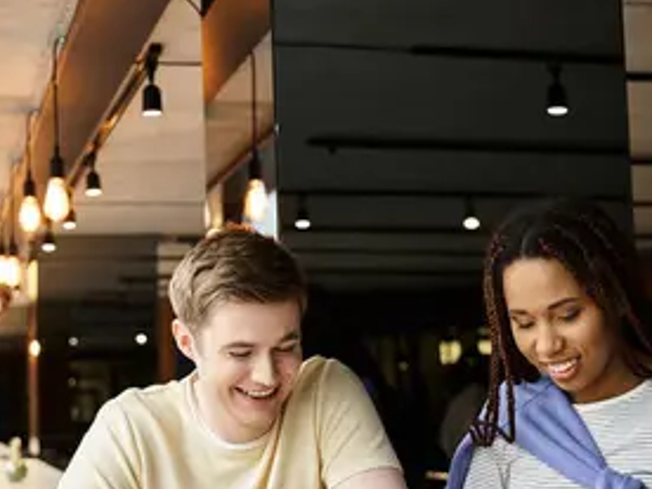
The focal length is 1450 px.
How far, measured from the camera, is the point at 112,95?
6.60 meters

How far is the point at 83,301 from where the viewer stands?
14469 mm

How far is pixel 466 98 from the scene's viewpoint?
432 cm

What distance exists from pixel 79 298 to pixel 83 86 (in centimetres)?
835

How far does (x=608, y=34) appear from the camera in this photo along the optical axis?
14.6 feet

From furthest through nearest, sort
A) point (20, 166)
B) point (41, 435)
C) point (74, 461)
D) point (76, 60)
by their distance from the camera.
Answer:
point (41, 435) > point (20, 166) > point (76, 60) > point (74, 461)

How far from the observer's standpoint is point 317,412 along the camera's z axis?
251cm

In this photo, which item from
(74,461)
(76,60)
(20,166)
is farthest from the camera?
(20,166)

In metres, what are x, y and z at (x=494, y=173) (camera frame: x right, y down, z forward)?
(0.50, -0.21, 4.34)

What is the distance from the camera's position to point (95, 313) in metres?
14.7

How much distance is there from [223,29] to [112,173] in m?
4.96

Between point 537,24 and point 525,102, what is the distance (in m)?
0.24

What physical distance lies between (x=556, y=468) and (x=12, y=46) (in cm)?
390

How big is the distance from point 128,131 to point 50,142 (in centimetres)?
85

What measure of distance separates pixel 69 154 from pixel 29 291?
286 inches

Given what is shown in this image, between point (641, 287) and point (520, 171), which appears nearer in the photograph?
point (641, 287)

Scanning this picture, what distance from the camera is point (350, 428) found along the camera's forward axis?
2.48 metres

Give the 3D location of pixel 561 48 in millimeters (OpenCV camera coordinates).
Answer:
(707, -589, 4385)

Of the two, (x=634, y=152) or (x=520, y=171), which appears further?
(x=634, y=152)

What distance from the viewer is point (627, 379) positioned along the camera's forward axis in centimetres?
261

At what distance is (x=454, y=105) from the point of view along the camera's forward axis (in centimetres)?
430

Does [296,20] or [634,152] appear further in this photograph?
[634,152]

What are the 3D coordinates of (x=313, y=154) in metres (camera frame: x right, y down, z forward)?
(-0.04, -0.26, 4.16)
